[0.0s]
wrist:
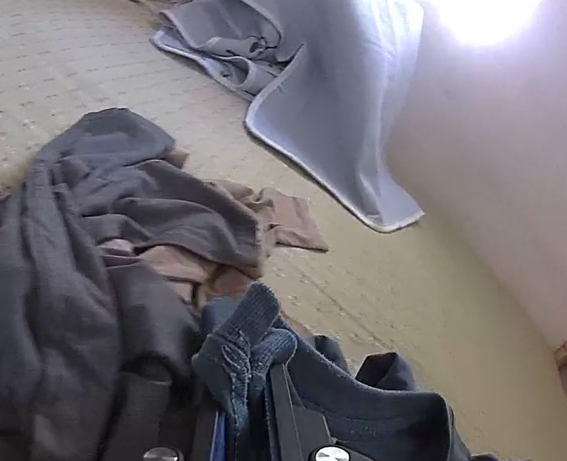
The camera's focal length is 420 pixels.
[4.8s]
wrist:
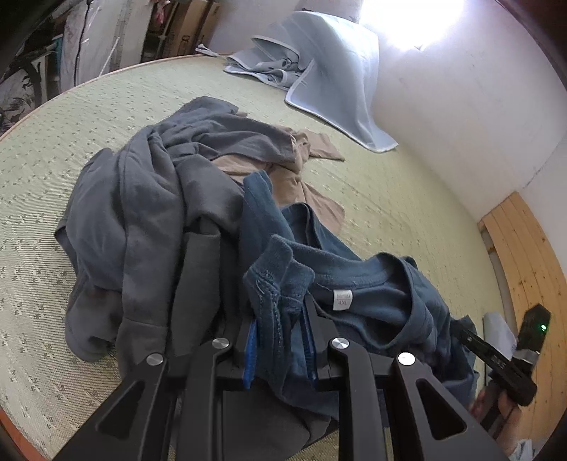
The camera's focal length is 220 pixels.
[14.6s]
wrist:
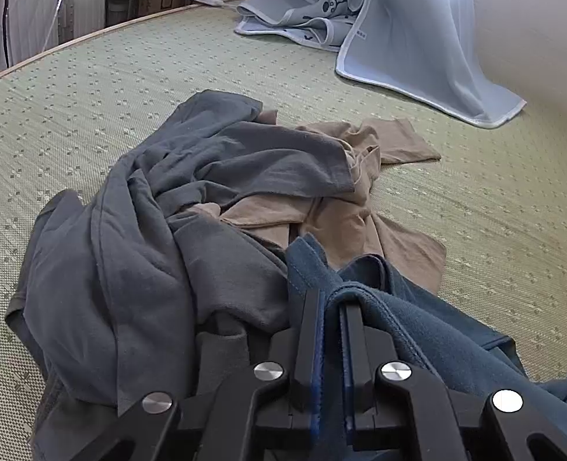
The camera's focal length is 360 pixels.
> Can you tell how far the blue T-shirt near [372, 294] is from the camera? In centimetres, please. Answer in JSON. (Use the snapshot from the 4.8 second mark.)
{"estimate_cm": 14.6}
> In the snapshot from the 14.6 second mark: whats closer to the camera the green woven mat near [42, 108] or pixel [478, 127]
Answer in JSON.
{"estimate": "green woven mat near [42, 108]"}
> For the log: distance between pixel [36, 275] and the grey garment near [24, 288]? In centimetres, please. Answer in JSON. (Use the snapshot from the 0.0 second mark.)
{"estimate_cm": 0.8}
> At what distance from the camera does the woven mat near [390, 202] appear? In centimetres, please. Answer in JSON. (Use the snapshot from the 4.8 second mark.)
{"estimate_cm": 46.3}
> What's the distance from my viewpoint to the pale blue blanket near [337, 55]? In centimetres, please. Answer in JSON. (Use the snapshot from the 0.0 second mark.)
{"estimate_cm": 87.0}
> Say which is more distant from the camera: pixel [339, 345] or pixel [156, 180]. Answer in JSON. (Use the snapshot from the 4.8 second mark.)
{"estimate": "pixel [156, 180]"}
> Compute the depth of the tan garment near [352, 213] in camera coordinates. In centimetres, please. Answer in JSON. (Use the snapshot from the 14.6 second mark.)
{"estimate_cm": 30.8}
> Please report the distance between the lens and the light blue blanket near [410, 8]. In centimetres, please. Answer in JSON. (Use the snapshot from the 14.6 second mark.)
{"estimate_cm": 66.8}
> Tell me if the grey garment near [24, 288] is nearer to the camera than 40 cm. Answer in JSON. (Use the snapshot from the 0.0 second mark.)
{"estimate": true}
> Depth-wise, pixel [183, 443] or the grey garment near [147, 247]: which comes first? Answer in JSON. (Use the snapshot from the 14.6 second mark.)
{"estimate": "pixel [183, 443]"}
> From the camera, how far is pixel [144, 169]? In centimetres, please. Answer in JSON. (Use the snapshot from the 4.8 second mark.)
{"estimate_cm": 13.5}
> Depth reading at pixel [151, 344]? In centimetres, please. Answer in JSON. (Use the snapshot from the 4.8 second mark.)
{"estimate_cm": 11.2}
